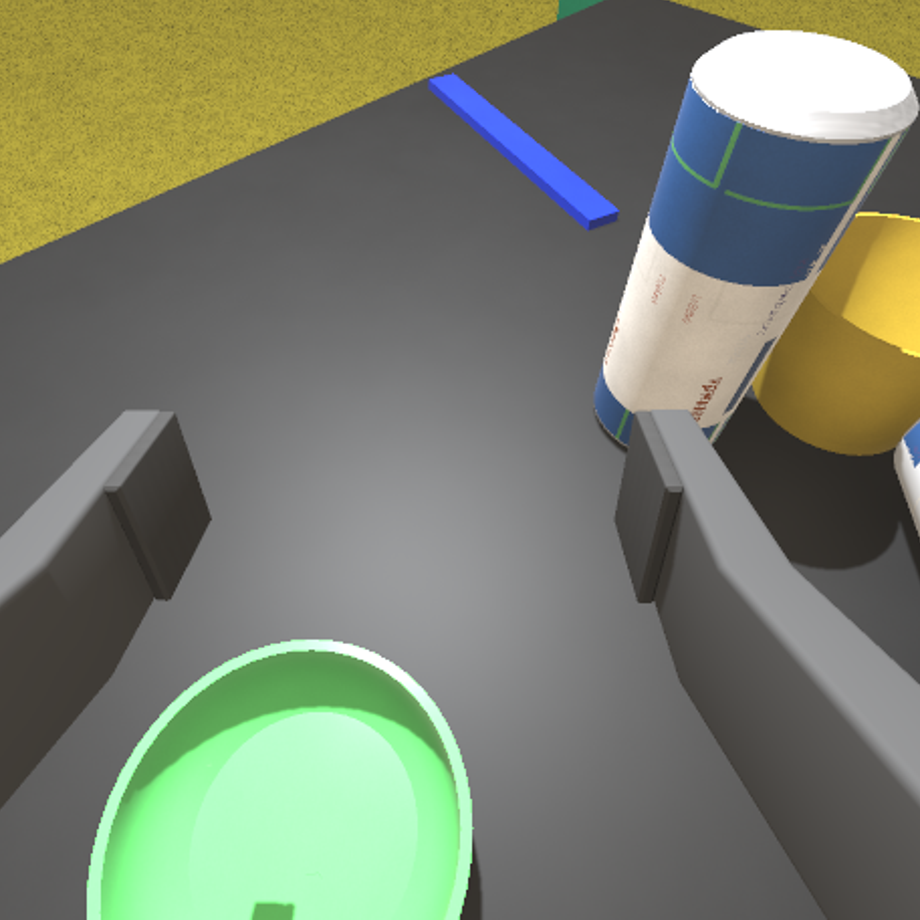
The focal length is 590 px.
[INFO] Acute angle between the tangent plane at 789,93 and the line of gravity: 89°
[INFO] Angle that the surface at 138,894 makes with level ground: 64°
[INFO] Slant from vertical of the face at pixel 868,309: 9°
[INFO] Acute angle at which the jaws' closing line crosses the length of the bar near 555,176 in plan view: 60°
